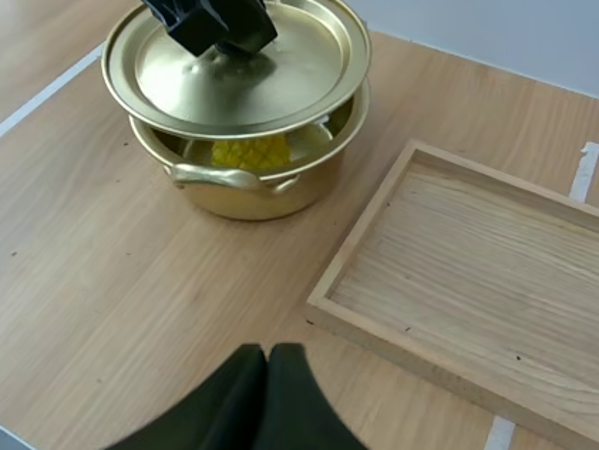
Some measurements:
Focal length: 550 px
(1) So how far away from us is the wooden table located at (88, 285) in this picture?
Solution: about 379 mm
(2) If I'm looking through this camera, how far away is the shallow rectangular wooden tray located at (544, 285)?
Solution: about 352 mm
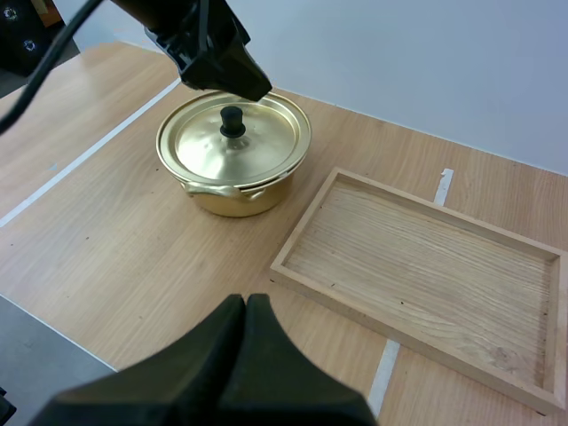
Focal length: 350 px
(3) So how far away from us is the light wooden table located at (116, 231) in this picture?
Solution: about 390 mm
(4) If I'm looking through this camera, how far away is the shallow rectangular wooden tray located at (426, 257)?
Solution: about 360 mm
